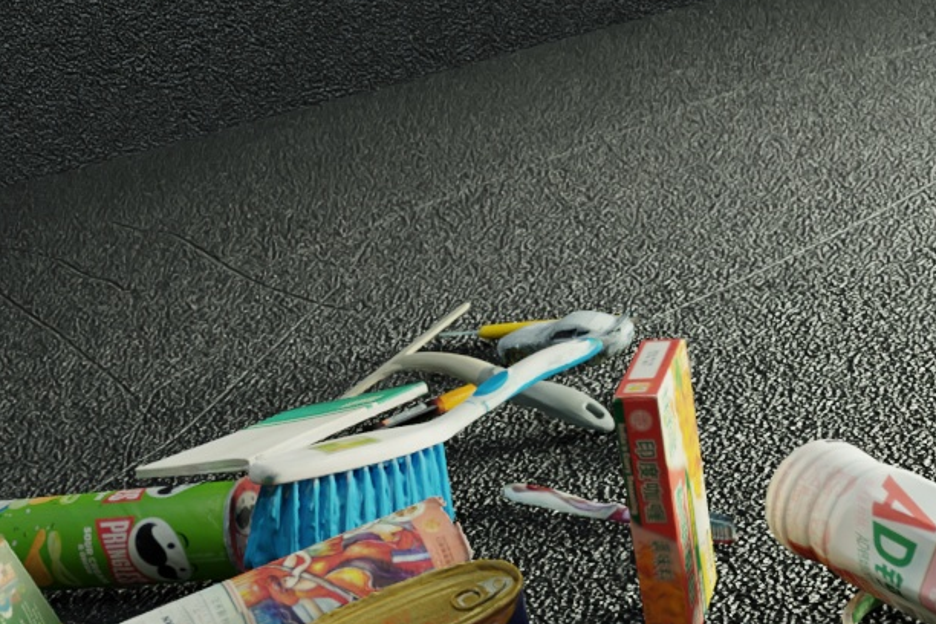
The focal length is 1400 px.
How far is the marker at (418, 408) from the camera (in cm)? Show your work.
Edge pixels: (373, 428), (476, 387)
Real size parallel to the image plane ≈ 9.0 cm
Apparent size = sqrt((476 - 373)^2 + (428 - 387)^2) = 111 px
Depth = focal length * real size / apparent size = 1400 * 9.0 / 111 = 113.5 cm
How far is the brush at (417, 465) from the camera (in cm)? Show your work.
Edge pixels: (250, 476), (605, 338)
Real size parallel to the image plane ≈ 26.1 cm
Apparent size = sqrt((605 - 250)^2 + (476 - 338)^2) = 381 px
Depth = focal length * real size / apparent size = 1400 * 26.1 / 381 = 95.9 cm
